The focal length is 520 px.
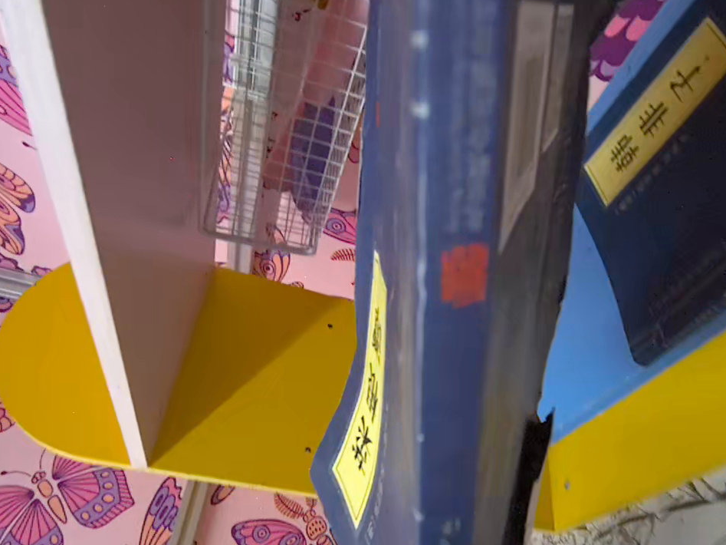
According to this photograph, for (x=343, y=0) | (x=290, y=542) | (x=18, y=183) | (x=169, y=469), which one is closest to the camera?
(x=343, y=0)

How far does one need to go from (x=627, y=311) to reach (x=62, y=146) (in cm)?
25.0

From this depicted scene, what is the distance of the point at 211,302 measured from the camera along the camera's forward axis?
1.789 ft

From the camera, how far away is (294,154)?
34.5 cm

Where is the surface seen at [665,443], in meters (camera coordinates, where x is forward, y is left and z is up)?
(0.376, -0.243, -0.128)

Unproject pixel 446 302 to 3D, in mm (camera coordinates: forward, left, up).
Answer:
(62, -11, -4)

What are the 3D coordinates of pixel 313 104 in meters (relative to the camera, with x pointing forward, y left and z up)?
(0.310, 0.025, 0.088)

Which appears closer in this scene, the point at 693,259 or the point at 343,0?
the point at 693,259

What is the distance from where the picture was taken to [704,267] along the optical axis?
0.208 metres

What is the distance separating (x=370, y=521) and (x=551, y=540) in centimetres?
45.4

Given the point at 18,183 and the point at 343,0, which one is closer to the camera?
the point at 343,0

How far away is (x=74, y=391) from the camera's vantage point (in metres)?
0.472

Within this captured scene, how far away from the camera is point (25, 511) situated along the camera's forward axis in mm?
766

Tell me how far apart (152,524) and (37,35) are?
77.4cm

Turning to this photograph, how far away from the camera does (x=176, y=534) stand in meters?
0.757

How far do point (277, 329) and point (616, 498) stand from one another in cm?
35.7

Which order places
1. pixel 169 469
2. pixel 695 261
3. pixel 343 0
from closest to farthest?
pixel 695 261 < pixel 343 0 < pixel 169 469

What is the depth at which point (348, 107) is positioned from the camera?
30.8 centimetres

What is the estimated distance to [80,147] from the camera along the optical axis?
7.49 inches

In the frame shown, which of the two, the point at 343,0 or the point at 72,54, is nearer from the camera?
the point at 72,54

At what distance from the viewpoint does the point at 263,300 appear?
56.2 cm

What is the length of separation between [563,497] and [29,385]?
1.608 ft

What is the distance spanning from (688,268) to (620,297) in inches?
1.89
